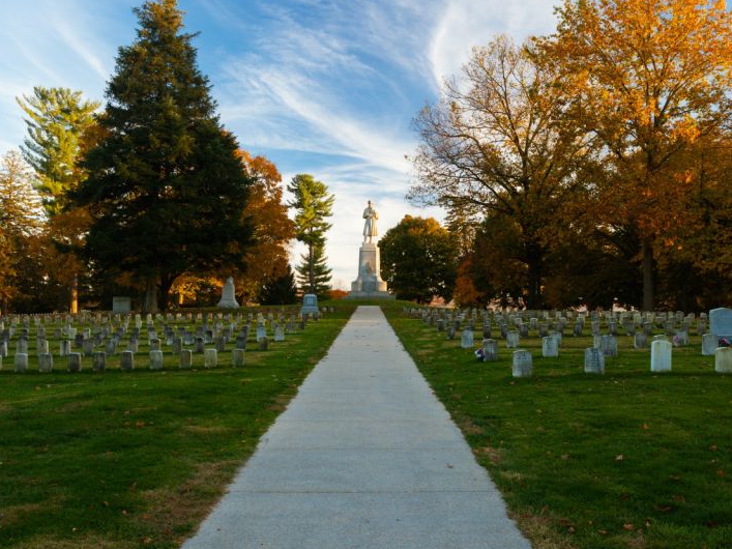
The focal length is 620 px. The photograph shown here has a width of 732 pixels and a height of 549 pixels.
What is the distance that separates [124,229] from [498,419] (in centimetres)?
2818

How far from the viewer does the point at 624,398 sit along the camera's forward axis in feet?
28.6

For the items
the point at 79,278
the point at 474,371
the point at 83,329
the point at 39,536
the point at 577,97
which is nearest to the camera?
the point at 39,536

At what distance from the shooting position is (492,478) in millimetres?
5471

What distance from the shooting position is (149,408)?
8334 millimetres

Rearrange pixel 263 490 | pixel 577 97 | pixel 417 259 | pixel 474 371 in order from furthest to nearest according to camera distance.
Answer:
1. pixel 417 259
2. pixel 577 97
3. pixel 474 371
4. pixel 263 490

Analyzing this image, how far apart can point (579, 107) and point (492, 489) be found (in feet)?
82.0

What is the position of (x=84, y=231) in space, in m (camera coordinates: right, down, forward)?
(-16.93, -2.57, 37.53)

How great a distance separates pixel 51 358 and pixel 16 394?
9.94ft

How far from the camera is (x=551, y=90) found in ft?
95.8

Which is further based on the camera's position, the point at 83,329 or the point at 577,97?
the point at 577,97

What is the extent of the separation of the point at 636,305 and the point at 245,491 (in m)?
41.9

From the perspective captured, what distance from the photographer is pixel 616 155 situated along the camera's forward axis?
28.0 meters

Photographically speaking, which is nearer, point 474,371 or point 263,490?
point 263,490

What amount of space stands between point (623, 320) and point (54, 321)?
23899mm

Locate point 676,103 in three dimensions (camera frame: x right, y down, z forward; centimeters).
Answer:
(1321, -727, 2643)

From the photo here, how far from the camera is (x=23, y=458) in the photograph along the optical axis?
6.13 meters

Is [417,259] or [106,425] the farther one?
[417,259]

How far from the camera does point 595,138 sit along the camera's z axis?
28885 mm

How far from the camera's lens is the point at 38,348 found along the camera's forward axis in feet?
49.5

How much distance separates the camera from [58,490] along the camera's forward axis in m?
5.12

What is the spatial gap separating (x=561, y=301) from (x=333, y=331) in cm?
2486

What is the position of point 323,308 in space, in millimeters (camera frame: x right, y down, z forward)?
(-2435, 1946, 35708)
